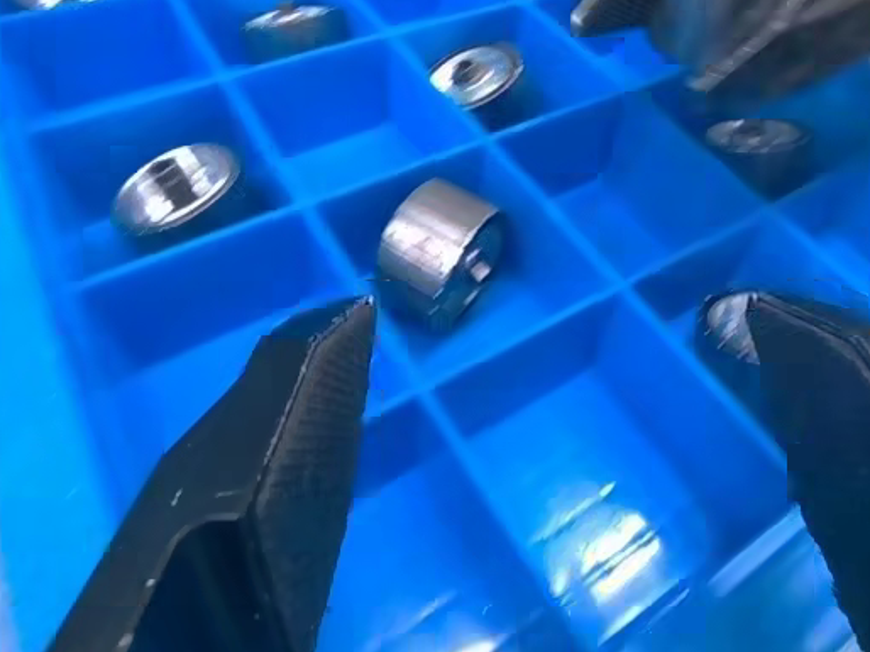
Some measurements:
For the shiny metal roller near [442, 244], the width is 2.9 cm.
The camera is separated from the blue tray by 15.5 cm.
